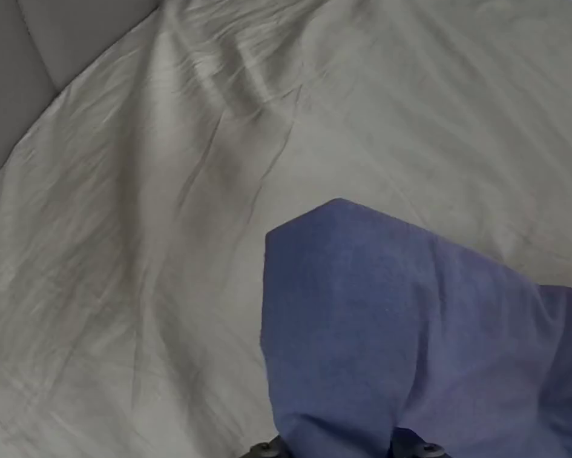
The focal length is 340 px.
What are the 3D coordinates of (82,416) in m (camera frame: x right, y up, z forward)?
(-0.124, -0.100, 0.160)

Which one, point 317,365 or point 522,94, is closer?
point 317,365

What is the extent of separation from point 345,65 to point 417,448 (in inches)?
11.86

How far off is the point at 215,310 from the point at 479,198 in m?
0.196

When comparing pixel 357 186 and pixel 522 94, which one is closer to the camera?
pixel 357 186

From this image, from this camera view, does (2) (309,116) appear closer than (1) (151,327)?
No

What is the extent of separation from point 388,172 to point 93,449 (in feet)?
0.847

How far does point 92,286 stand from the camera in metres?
0.197

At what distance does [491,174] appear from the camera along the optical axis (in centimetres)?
23.4

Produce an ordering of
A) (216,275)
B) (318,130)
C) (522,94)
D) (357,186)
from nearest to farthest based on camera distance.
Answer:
(216,275) < (357,186) < (318,130) < (522,94)

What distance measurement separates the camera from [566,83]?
0.314m

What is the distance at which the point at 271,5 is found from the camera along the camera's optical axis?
1.152 ft

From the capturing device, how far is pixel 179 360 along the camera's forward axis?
0.176 meters

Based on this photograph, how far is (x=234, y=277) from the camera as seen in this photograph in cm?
19.8

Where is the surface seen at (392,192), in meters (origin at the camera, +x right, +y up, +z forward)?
(0.071, 0.026, 0.225)

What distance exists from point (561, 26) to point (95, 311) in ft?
2.499

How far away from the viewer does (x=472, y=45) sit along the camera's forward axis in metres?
0.327

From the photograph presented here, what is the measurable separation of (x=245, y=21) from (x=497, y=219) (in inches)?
12.41

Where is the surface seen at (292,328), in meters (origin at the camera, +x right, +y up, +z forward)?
(0.001, -0.032, 0.107)

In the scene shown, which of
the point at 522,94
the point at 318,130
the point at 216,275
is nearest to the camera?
the point at 216,275

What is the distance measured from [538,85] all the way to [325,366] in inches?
15.79

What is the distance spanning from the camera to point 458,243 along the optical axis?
0.673ft

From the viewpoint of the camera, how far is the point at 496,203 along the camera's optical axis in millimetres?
221
